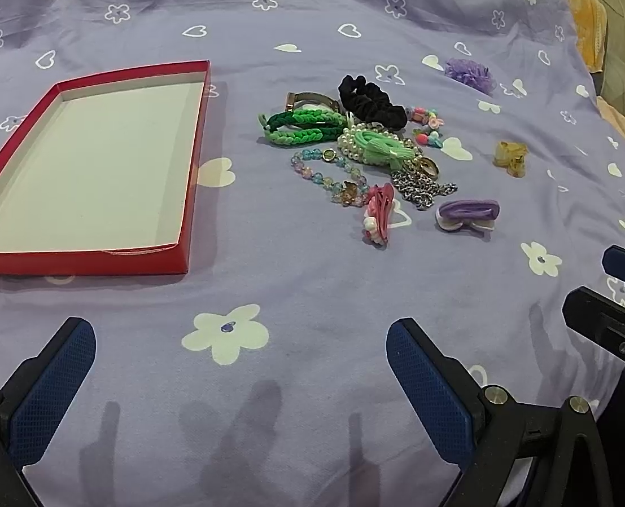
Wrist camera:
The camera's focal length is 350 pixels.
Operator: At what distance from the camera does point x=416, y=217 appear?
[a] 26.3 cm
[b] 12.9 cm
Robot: a
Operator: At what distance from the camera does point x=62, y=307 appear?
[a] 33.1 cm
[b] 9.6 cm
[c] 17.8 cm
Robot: c
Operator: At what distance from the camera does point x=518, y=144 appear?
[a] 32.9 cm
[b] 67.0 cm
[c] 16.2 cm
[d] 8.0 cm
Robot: a
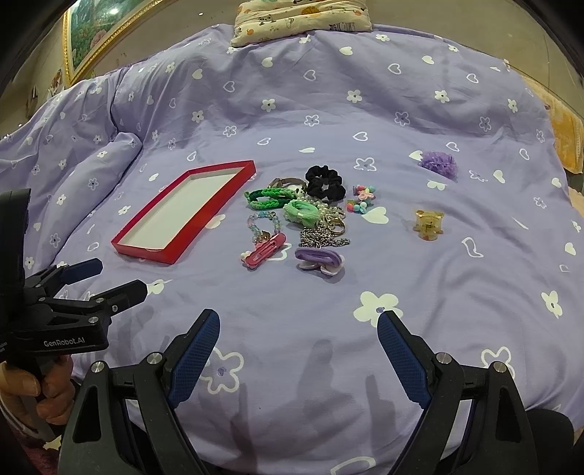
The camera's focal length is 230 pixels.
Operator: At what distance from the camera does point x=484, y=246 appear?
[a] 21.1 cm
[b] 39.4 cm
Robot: a
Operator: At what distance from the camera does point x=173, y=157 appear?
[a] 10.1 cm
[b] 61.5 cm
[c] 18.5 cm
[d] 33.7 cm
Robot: b
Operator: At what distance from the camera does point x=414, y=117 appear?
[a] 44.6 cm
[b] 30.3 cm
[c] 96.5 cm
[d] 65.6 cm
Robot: a
